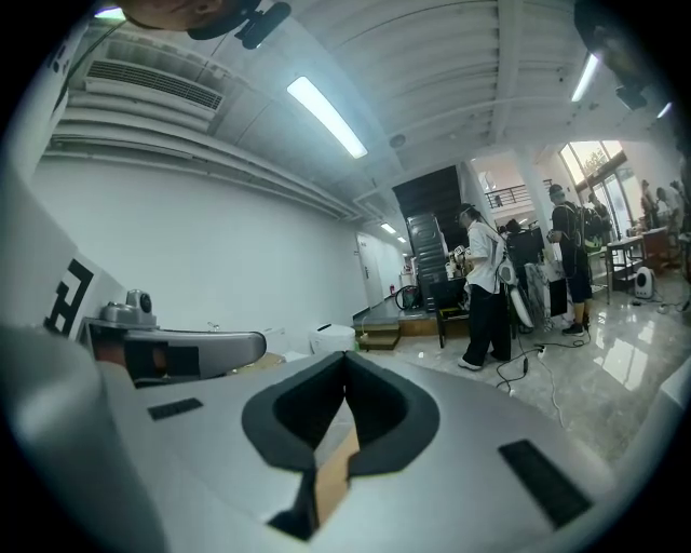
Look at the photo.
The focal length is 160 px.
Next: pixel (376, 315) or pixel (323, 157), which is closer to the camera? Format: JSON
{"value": "pixel (323, 157)"}
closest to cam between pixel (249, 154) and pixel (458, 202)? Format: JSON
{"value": "pixel (249, 154)"}
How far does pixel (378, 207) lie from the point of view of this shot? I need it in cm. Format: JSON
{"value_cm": 349}
